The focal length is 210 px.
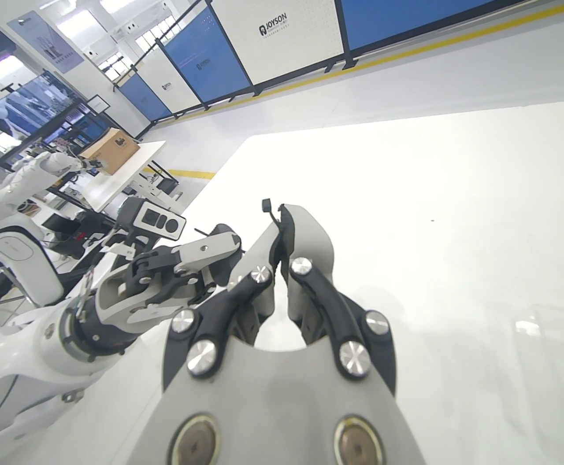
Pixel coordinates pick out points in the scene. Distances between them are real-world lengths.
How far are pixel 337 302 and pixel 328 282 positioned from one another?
1.0cm

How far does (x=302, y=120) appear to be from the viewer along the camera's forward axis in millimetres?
1909

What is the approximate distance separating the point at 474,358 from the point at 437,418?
6.1 cm

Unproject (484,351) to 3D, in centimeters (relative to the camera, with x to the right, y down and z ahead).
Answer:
(17.9, 11.6, 17.9)

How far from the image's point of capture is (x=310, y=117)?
1.87 m

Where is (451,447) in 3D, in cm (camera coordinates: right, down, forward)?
(13.2, 17.9, 15.6)

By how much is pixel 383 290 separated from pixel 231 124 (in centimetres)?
285.8

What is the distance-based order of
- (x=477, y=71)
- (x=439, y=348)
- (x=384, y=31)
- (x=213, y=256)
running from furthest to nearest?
(x=384, y=31)
(x=477, y=71)
(x=439, y=348)
(x=213, y=256)

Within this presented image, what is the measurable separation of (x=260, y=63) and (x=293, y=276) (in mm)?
3267

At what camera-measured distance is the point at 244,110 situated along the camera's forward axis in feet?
8.72

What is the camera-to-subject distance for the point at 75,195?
1997mm

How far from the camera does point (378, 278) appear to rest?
9.90 inches

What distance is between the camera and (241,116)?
257.9 centimetres

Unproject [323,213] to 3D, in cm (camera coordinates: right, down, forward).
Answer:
(6.6, -1.7, 34.9)

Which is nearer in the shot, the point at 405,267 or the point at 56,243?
the point at 405,267

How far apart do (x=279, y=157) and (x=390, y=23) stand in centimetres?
221.8

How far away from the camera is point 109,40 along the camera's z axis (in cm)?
390.0

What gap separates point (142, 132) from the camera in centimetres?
458.9

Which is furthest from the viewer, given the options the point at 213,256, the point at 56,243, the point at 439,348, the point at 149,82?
the point at 149,82

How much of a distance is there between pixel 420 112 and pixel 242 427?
5.678 feet

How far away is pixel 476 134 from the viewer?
300 millimetres

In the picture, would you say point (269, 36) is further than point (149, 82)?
No

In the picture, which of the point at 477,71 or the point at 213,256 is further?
the point at 477,71
